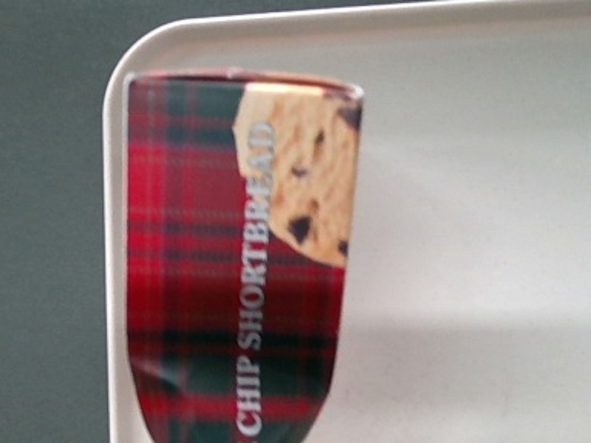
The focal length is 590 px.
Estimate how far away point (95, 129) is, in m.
0.240
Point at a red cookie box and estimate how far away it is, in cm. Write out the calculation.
Position in the image: (235, 298)
Endpoints: (128, 347), (335, 350)
Apparent size = sqrt((335 - 128)^2 + (350 - 347)^2) = 207 px
Physical size ≈ 3.7 cm
Depth = focal length * physical size / apparent size = 590 * 3.7 / 207 = 10.5 cm
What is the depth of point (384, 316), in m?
0.225
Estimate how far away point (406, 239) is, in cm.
22.3
